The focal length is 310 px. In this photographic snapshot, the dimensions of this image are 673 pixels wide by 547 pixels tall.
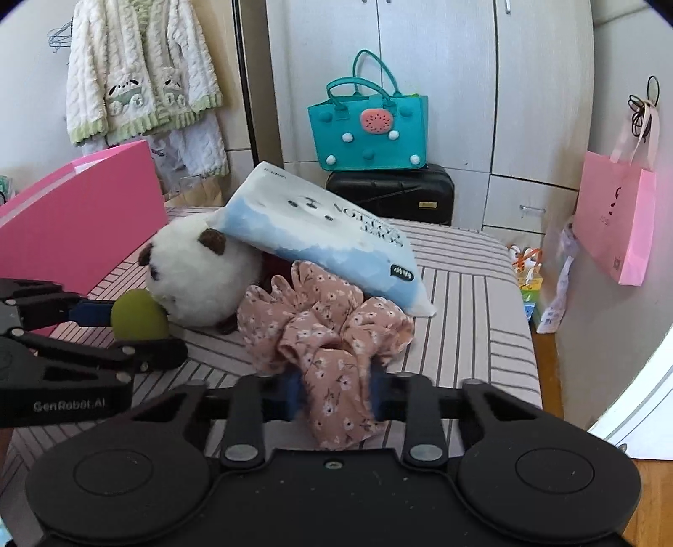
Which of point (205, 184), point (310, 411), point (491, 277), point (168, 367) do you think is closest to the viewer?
point (310, 411)

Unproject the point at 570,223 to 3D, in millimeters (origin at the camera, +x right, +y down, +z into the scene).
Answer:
(781, -229, 795)

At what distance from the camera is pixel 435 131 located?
83.4 centimetres

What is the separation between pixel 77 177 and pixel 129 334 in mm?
178

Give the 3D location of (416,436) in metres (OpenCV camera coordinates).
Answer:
(0.018, 0.031, 0.062)

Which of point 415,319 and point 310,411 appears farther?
point 415,319

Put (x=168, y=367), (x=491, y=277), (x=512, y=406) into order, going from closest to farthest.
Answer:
(x=512, y=406) → (x=168, y=367) → (x=491, y=277)

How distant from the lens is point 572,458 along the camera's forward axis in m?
0.044

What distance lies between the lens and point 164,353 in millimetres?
158

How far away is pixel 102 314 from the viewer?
0.558 feet

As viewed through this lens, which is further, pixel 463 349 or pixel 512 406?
pixel 463 349

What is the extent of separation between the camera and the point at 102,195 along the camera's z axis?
24.0 centimetres

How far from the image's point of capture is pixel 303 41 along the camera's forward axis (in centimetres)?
73.8

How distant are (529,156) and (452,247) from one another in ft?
2.725

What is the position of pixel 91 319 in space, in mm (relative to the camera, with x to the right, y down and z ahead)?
(-160, 18, 163)

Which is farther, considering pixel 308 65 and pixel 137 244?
pixel 308 65

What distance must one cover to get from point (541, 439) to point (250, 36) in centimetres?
134.4

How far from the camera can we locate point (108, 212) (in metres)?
0.252

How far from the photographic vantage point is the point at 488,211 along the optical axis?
37.11 inches

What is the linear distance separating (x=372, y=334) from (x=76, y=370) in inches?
5.01

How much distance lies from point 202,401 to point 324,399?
49 mm

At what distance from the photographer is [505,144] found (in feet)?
2.583

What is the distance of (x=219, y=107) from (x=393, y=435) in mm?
1288
